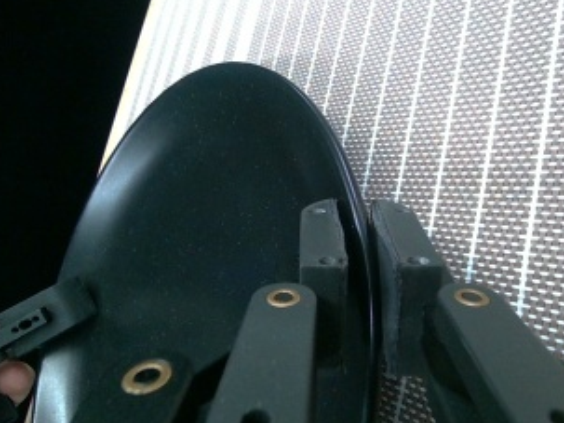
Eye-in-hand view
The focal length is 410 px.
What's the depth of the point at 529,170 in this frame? About 9.0 centimeters.
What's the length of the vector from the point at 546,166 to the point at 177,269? About 14.9 centimeters.
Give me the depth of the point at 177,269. About 18.5 centimeters.
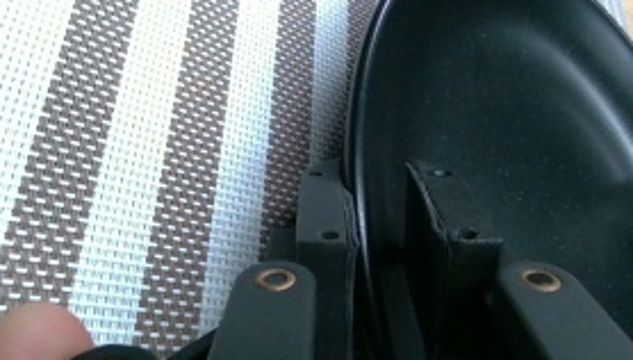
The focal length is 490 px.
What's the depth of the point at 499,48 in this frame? About 16.9 centimeters.
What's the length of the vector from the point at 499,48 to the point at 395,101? About 6.8 centimeters.
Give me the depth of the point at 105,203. About 9.1 centimeters.
